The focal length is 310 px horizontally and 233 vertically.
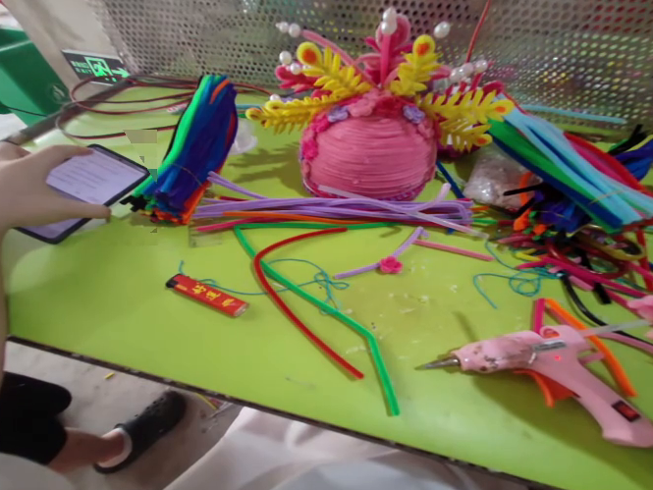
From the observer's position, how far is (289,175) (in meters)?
0.436

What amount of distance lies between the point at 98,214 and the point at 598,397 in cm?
49.9

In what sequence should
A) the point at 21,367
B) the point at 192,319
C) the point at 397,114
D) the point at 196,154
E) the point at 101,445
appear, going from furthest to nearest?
the point at 21,367
the point at 101,445
the point at 196,154
the point at 397,114
the point at 192,319

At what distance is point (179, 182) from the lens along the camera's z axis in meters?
0.344

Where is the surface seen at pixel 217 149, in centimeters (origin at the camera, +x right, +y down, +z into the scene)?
(-13.5, -15.2, 41.5)

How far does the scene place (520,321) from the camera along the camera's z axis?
0.271 m

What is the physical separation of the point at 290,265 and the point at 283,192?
153 millimetres

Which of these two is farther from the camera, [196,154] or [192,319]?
[196,154]

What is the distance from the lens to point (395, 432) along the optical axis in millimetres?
189

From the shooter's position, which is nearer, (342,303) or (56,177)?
(342,303)

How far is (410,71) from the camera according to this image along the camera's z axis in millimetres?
303

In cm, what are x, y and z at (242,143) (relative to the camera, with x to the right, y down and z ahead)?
(-12.5, -19.4, 50.1)

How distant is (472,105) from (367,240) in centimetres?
18.8

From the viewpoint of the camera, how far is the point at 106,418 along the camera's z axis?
0.801m

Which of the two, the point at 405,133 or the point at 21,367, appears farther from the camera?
the point at 21,367

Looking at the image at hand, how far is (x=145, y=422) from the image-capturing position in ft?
2.470

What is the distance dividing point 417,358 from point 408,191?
249 millimetres

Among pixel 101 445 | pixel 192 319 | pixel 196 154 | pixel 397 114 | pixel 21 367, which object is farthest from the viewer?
pixel 21 367

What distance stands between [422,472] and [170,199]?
42.9cm

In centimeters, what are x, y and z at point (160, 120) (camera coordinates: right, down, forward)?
(-27.0, -25.9, 55.1)

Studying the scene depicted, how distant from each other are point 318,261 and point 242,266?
7.7 centimetres

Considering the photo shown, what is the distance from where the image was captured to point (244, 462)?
269 millimetres

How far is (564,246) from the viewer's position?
343 mm
